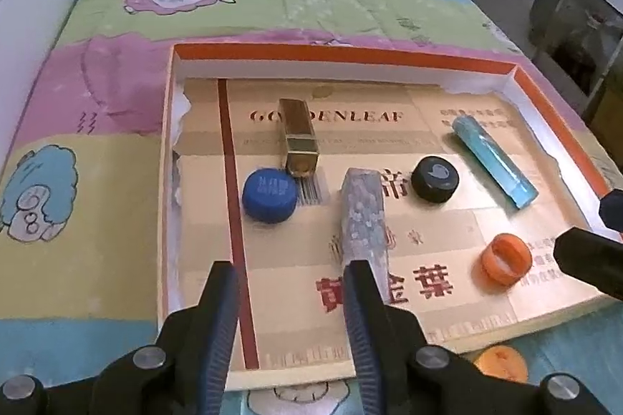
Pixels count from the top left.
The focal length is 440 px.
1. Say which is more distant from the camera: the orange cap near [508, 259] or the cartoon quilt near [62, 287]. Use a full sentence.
Of the orange cap near [508, 259] and the cartoon quilt near [62, 287], the one farther from the camera is the orange cap.
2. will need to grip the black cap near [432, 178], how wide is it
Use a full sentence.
To fit around the black cap near [432, 178], the fingers should spread 2.9 centimeters.
